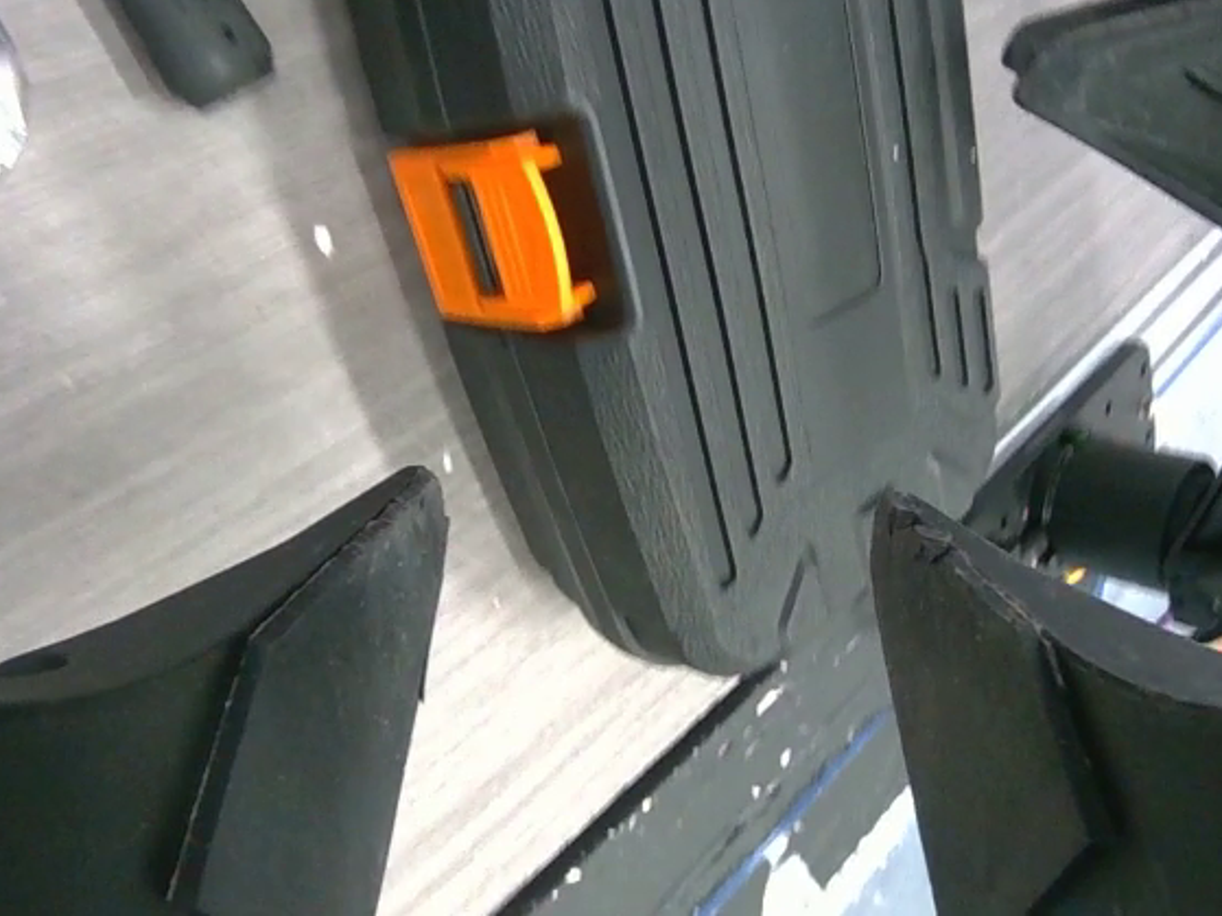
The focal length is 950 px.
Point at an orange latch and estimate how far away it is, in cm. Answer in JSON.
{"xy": [492, 230], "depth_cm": 18.2}
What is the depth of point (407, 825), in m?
0.245
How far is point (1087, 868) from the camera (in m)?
0.073
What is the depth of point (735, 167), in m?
0.194
